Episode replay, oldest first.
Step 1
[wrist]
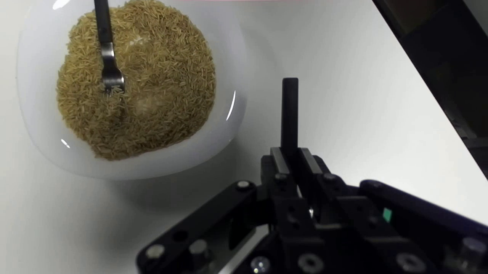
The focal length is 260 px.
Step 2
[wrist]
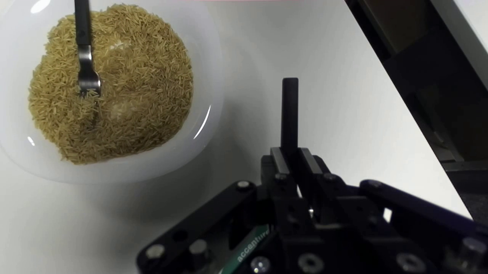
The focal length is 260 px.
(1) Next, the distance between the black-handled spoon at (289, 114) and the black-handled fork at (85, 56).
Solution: 22.1 cm
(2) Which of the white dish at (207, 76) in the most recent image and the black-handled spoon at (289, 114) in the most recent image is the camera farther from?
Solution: the white dish
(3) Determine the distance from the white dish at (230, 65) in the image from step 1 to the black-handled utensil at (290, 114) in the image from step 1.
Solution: 12.7 cm
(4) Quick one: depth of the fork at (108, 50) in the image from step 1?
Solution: 26.3 cm
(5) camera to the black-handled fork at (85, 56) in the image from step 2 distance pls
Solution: 26.3 cm
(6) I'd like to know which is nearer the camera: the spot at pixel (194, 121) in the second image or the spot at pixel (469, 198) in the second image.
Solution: the spot at pixel (194, 121) in the second image
